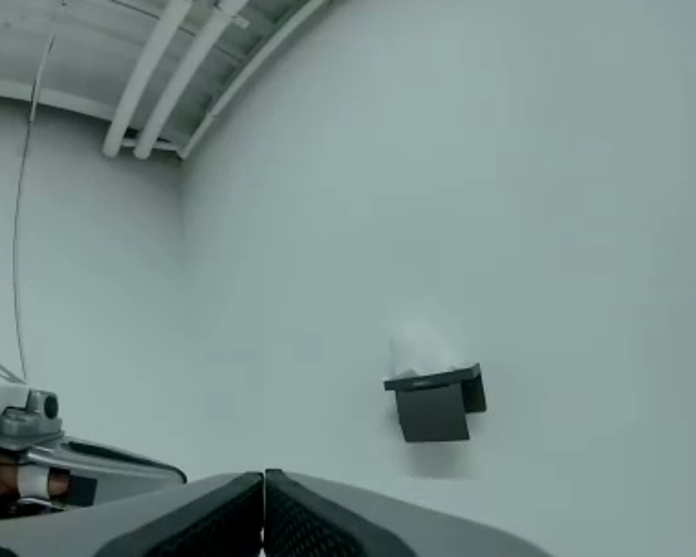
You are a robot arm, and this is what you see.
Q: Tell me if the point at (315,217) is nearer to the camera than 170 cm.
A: yep
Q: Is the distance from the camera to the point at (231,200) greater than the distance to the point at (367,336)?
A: yep
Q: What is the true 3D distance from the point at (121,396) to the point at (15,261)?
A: approx. 73.8 cm
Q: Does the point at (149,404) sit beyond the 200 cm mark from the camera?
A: nope
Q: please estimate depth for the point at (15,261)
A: approx. 60.6 cm
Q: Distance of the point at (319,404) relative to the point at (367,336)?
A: approx. 23.6 cm
